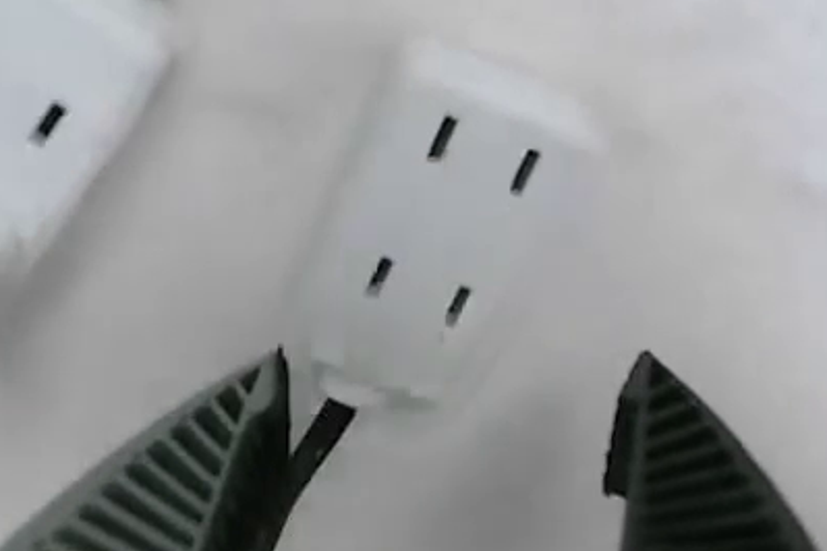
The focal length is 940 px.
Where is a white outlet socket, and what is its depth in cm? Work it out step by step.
Pixel: (452, 199)
Opposite edges: (335, 196), (532, 280)
Size in pixels = sqrt((532 - 335)^2 + (280 - 196)^2) = 214 px
True size: about 3.4 cm
Distance from the camera = focal length * true size / size in pixels = 940 * 3.4 / 214 = 14.9 cm
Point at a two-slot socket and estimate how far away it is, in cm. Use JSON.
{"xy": [448, 127], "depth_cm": 13.5}
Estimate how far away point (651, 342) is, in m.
0.15
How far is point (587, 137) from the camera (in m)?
0.14
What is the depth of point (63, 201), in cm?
13.5
